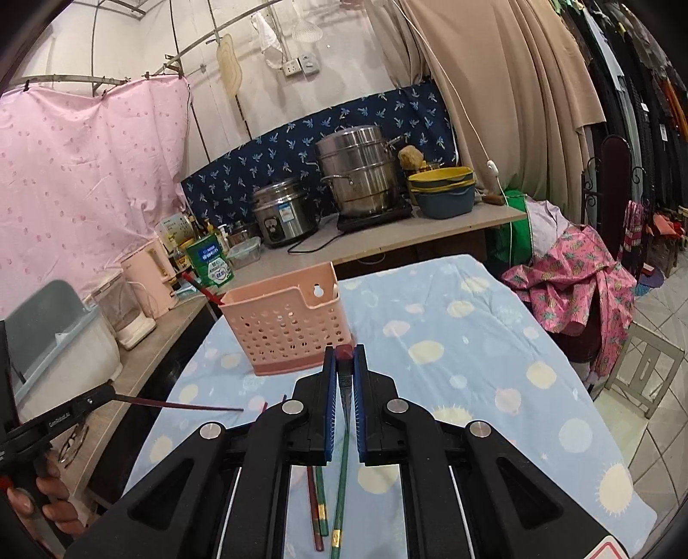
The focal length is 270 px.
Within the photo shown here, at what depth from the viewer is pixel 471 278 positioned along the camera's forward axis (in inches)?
20.23

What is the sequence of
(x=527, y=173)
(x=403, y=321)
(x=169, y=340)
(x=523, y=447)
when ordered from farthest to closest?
1. (x=527, y=173)
2. (x=169, y=340)
3. (x=403, y=321)
4. (x=523, y=447)

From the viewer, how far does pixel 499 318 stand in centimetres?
38.5

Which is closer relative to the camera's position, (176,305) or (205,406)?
(205,406)

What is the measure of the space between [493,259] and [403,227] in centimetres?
37.6

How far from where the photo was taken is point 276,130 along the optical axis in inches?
42.98

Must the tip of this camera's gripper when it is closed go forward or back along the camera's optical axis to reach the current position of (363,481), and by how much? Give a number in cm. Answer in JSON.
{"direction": "forward", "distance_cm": 10.4}

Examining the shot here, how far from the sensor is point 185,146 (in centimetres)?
118.6

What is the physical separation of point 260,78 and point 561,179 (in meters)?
1.589

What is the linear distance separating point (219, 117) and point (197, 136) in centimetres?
17.4

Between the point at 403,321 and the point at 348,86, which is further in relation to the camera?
the point at 348,86

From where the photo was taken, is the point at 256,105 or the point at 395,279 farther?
the point at 256,105

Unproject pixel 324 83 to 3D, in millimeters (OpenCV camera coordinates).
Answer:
(-110, -1054, 1067)

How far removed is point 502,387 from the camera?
0.911ft

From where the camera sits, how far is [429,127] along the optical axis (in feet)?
3.246

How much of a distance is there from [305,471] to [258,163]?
1.298 m

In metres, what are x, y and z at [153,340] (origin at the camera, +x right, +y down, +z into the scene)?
(-0.546, 0.145, 0.603)

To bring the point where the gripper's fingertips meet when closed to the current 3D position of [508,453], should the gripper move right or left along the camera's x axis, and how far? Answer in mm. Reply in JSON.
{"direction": "right", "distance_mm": 41}

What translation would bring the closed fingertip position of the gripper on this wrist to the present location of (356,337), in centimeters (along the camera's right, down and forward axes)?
(1.7, 4.8, 33.3)

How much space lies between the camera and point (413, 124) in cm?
103.1

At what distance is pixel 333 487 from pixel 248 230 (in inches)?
47.14

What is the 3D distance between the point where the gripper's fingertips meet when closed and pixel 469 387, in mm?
247

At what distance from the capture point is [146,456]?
29.6 centimetres

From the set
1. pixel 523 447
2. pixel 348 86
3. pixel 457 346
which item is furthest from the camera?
pixel 348 86

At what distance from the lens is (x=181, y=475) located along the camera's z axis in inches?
1.76

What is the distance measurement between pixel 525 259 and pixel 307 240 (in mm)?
846

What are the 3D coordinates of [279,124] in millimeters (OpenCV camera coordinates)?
(-348, -858, 1173)
